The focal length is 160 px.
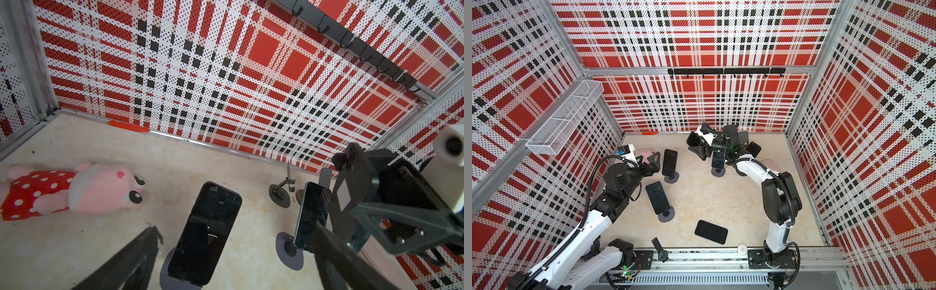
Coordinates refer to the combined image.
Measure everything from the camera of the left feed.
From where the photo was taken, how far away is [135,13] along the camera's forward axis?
38.1 cm

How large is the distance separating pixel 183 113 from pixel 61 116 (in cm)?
31.9

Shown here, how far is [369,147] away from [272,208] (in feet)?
1.97

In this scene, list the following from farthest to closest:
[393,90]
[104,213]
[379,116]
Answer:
[379,116]
[393,90]
[104,213]

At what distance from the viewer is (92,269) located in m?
0.27

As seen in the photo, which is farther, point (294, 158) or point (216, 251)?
point (294, 158)

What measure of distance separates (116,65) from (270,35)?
1.396ft

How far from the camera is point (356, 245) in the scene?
43.3 cm

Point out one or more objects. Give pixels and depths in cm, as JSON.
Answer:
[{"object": "pink plush toy", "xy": [75, 191], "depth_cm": 26.7}]

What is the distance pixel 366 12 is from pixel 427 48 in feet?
0.87

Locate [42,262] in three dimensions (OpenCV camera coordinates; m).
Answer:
(-0.297, 0.171, 0.250)

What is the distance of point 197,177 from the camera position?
1.581 feet

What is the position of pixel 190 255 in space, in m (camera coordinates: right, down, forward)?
(-0.071, 0.167, 0.258)

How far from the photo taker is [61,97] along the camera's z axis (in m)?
0.47

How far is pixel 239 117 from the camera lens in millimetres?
609

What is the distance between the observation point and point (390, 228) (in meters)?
0.20

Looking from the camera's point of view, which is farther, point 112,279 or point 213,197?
point 213,197

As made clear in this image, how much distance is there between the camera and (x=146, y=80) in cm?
48.0
